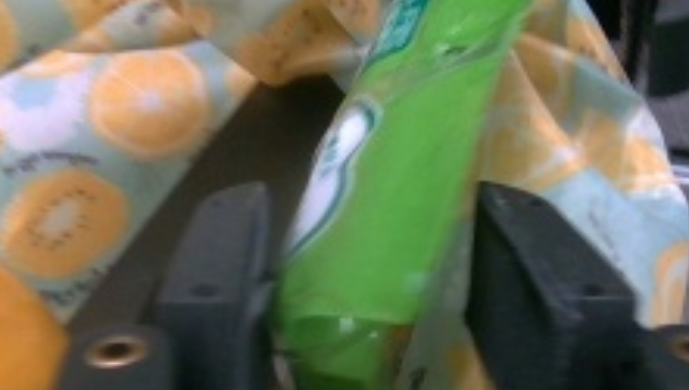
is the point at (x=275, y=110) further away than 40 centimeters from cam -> no
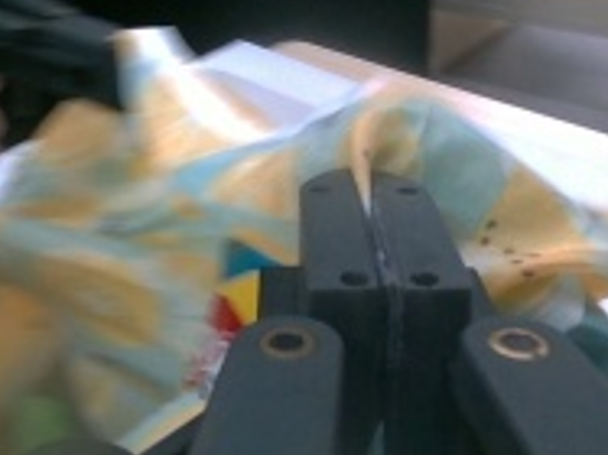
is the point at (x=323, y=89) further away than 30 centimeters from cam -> yes
